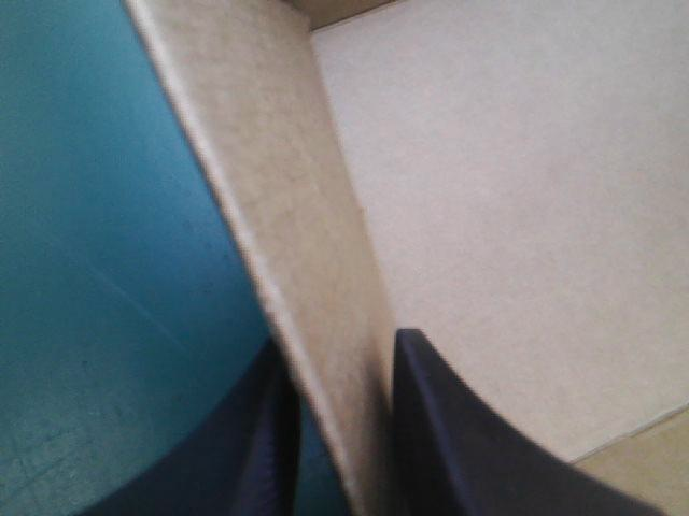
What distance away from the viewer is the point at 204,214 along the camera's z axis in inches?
10.36

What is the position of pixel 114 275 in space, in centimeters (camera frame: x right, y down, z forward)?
(-10.9, 2.1, 25.8)

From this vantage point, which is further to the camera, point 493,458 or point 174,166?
point 174,166

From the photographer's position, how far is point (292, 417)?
101 millimetres

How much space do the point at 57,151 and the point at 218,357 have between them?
127mm

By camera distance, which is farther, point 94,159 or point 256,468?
point 94,159

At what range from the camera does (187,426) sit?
0.840ft

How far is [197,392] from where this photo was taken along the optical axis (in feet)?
0.844

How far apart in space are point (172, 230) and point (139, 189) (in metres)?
0.026

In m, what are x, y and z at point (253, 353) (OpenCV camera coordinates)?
(-0.043, 0.060, 0.261)

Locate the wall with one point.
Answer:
(295, 227)

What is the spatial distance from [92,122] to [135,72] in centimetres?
3.2

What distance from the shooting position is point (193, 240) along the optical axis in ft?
0.860

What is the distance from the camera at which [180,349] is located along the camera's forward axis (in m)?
0.258

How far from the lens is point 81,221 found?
0.850 ft

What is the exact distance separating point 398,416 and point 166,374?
0.179 m

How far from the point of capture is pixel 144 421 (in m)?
0.254
